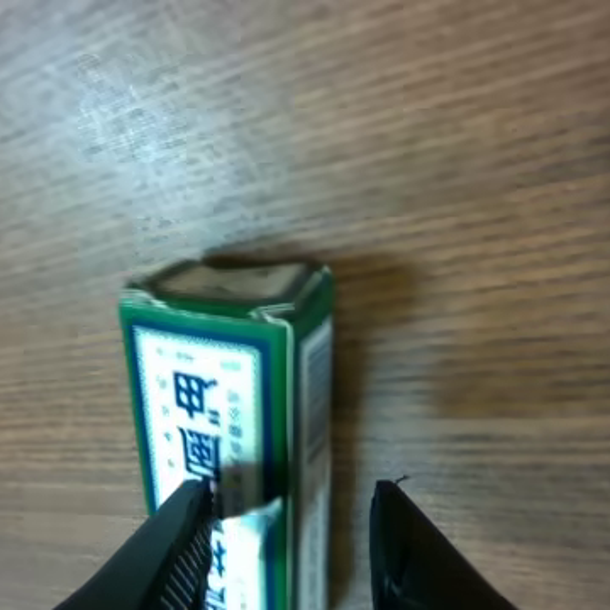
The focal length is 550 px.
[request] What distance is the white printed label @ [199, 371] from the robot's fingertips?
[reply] 2.8cm.
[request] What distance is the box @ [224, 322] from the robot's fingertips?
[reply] 3.4cm.
